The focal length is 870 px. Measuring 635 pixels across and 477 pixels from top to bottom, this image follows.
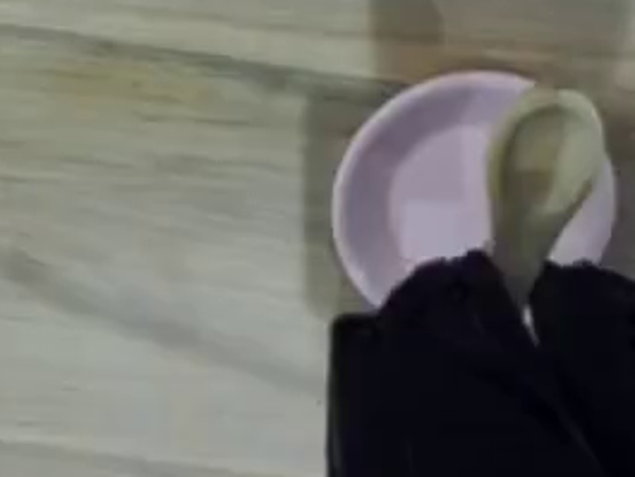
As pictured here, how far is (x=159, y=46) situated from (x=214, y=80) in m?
0.018

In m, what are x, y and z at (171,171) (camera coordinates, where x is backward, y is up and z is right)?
(-0.254, 0.020, -0.043)

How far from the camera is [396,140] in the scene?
0.242 meters

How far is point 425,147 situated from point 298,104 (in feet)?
0.124

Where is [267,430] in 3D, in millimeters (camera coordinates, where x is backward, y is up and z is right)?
(-287, -63, -16)

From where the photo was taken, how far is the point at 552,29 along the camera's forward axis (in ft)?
0.774

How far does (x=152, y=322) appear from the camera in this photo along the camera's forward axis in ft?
0.898

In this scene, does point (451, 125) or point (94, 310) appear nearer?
point (451, 125)

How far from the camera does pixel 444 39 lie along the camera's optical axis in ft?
0.780

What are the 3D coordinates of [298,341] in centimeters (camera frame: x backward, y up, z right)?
(-27.5, -3.2, -0.6)

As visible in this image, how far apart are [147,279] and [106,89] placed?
59 millimetres

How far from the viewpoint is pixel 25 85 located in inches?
9.68

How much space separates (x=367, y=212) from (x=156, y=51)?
74 millimetres

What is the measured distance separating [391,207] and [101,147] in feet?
0.281

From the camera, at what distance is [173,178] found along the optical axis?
25.5 cm

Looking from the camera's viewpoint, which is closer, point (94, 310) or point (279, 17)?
point (279, 17)

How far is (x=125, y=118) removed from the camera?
0.249m

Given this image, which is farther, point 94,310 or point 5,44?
point 94,310

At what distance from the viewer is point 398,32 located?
0.237 meters

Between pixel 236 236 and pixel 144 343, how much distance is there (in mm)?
48

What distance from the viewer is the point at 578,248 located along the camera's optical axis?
0.246 m
